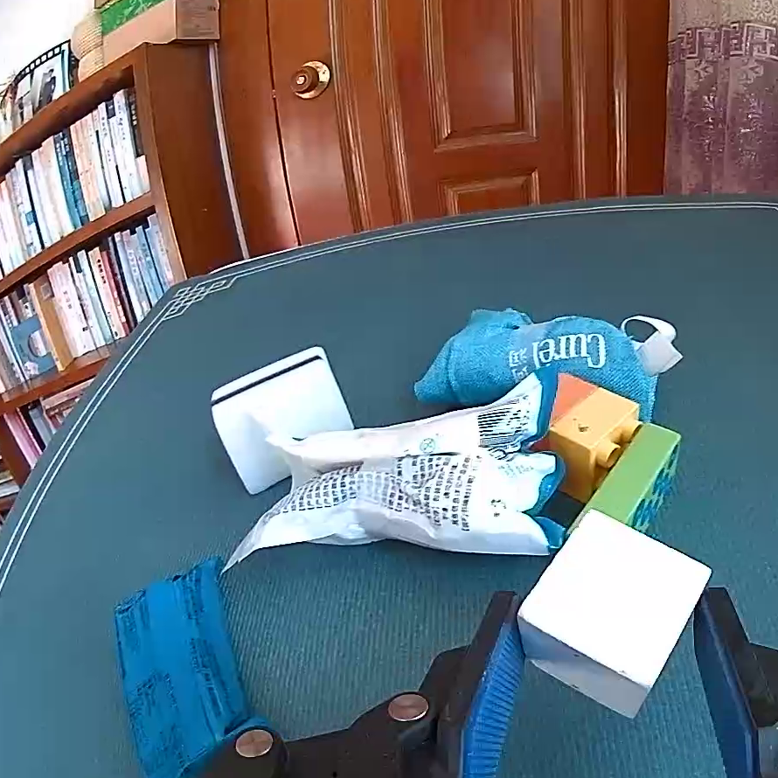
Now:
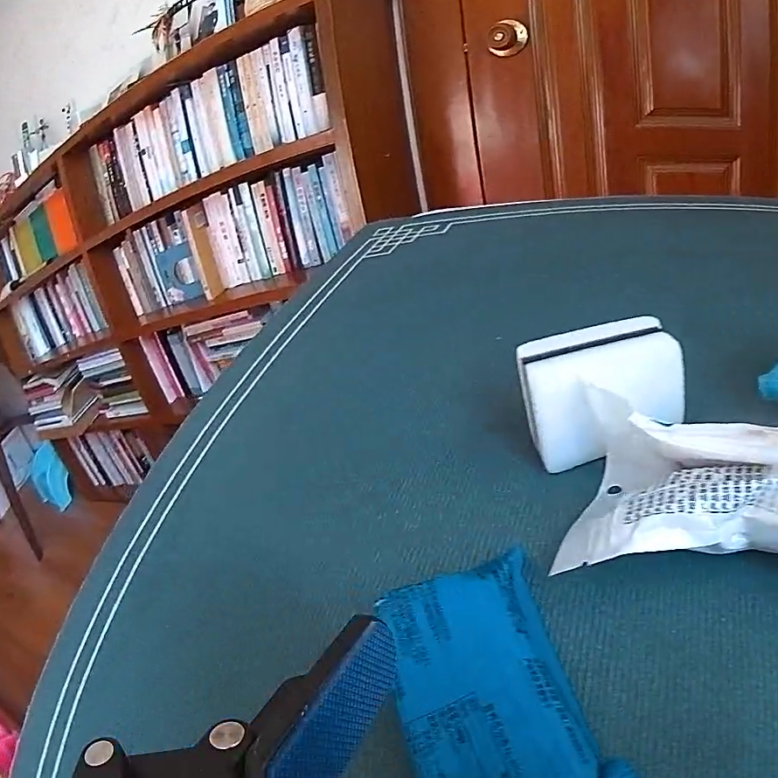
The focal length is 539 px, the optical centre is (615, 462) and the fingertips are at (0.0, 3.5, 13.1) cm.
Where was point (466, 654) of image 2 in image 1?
[158, 639]
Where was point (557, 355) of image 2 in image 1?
[237, 394]
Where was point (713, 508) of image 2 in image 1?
[326, 503]
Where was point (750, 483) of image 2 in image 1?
[351, 479]
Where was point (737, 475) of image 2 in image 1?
[348, 473]
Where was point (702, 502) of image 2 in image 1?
[317, 499]
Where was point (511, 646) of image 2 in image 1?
[184, 629]
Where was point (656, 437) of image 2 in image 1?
[291, 451]
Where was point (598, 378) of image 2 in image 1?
[257, 408]
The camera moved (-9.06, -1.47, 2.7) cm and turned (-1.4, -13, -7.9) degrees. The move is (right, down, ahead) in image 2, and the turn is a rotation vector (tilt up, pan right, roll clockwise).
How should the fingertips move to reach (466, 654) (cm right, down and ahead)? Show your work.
In image 1: (158, 639)
Lens distortion: too large to triangulate
Estimated depth ≈ 13.5 cm
Right of the camera ≈ -4.0 cm
Down from the camera ≈ 5.2 cm
Offset = (right, down, depth) - fingertips = (-4.0, 5.2, 13.5) - (0.0, 3.5, 13.1) = (-4.0, 1.7, 0.4) cm
Between the fingers? maybe
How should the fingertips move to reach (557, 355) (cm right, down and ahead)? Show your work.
In image 1: (237, 394)
Lens distortion: too large to triangulate
Estimated depth ≈ 19.3 cm
Right of the camera = (x - centre x) * depth / focal length = (557 - 615) * 19.3 / 539 = -2.1 cm
Down from the camera = (y - centre y) * depth / focal length = (355 - 462) * 19.3 / 539 = -3.8 cm
Offset = (right, down, depth) - fingertips = (-2.1, -3.8, 19.3) - (0.0, 3.5, 13.1) = (-2.1, -7.3, 6.2) cm
Between the fingers? no
